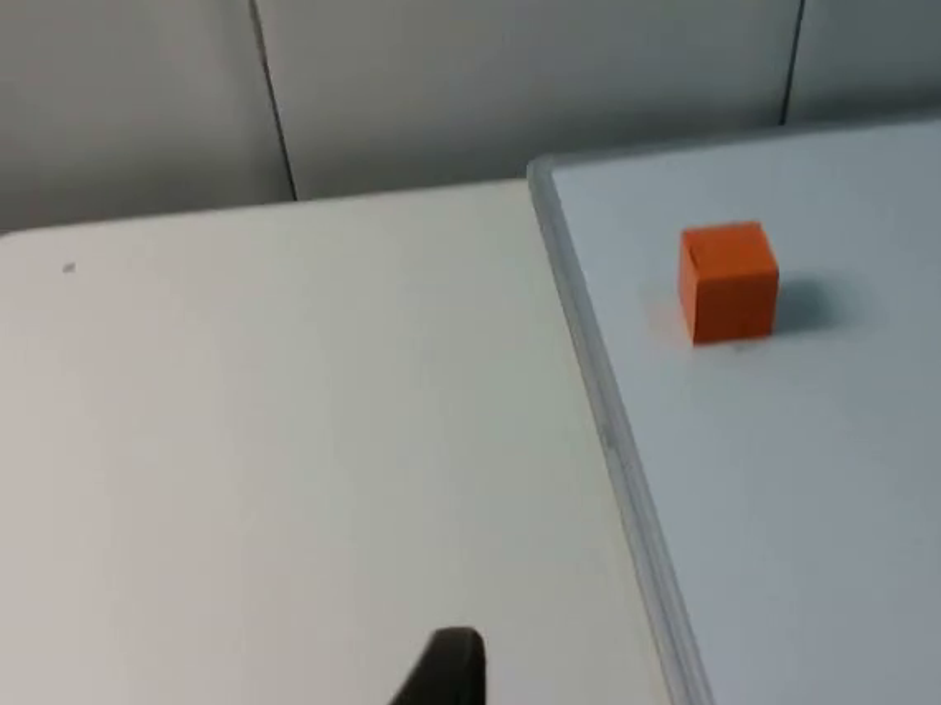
If the orange cube at 728,266 were pushed sideways toward the image's nearest edge, would it go left or right?
right

If the whiteboard at 837,481 swapped spots with whatever lies at the centre of the frame, would the whiteboard at 837,481 head left or right?
left

